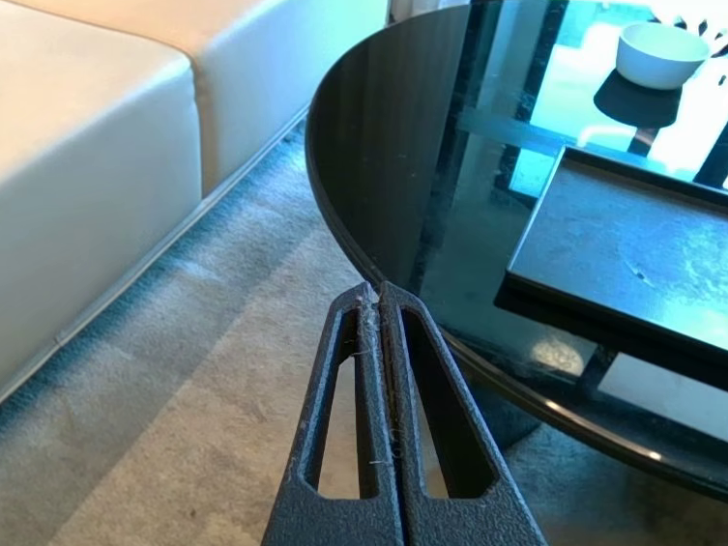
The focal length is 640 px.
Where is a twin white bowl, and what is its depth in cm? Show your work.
Location: (662, 52)
Endpoints: (618, 49), (701, 64)
Span in pixels = √((701 − 618)² + (64 − 49)²) = 84 px
True span ≈ 10.5 cm
Depth = focal length × true span ÷ span in pixels = 640 × 10.5 ÷ 84 = 80.0 cm
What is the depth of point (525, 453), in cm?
97.5
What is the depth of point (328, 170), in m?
0.677
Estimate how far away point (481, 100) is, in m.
0.804
